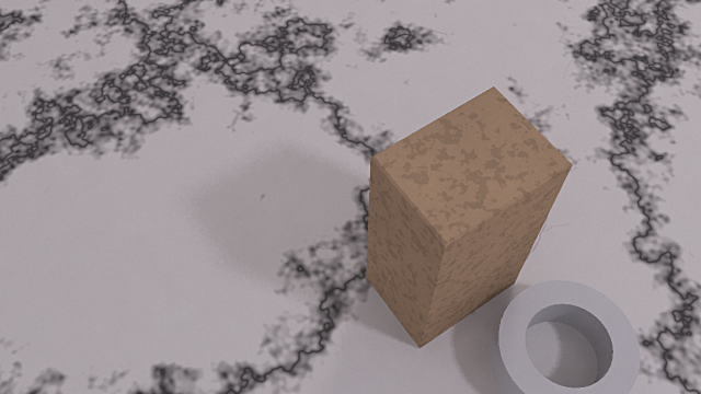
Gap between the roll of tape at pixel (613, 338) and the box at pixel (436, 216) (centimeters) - 0.8 cm
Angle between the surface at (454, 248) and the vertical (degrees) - 0 degrees
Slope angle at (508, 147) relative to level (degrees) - 0 degrees
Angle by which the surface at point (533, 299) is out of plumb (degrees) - 90 degrees
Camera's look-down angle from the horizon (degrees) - 60 degrees
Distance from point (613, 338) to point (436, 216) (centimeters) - 10.3 cm
